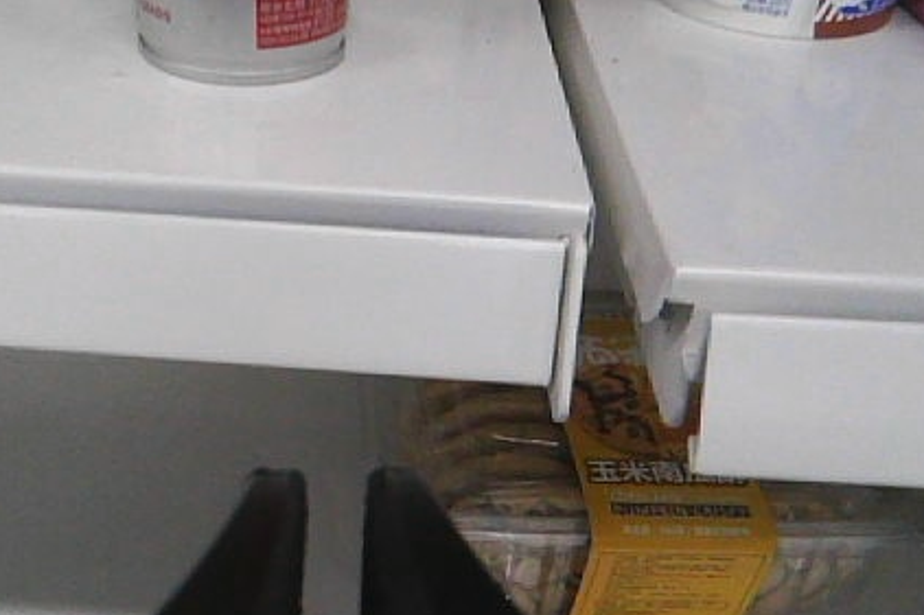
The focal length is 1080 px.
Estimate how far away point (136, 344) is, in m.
0.219
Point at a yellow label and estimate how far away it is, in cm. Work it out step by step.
Position in the image: (682, 541)
Opposite edges: (581, 480), (759, 485)
Size in pixels = √((759 − 581)² + (485 − 480)²) = 178 px
Actual size ≈ 7.2 cm
Distance from the camera = focal length × actual size ÷ size in pixels = 1080 × 7.2 ÷ 178 = 43.7 cm
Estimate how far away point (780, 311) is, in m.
0.189
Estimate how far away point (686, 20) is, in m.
0.302
